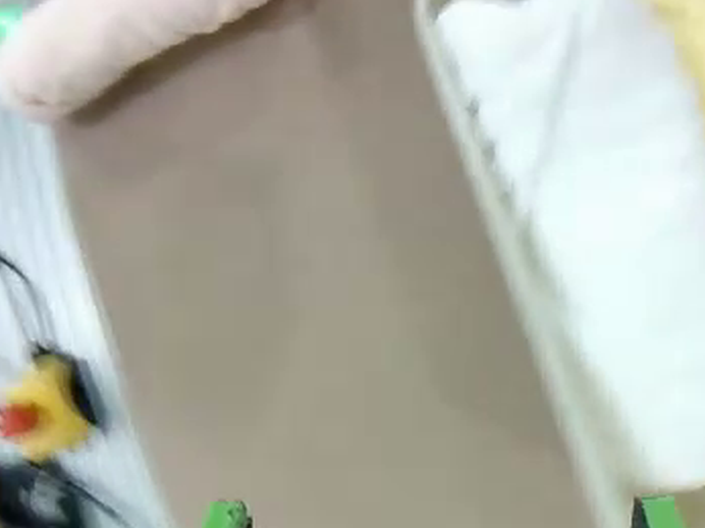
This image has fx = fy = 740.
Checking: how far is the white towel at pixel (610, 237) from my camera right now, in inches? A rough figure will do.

roughly 10 in

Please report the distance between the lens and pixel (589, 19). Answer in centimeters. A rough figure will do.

roughly 24 cm

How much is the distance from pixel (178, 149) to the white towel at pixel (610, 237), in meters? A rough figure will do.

roughly 0.31 m

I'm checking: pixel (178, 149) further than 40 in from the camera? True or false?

false

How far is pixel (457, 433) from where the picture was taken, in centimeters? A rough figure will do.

roughly 40 cm

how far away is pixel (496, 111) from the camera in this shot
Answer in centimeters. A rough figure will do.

roughly 26 cm

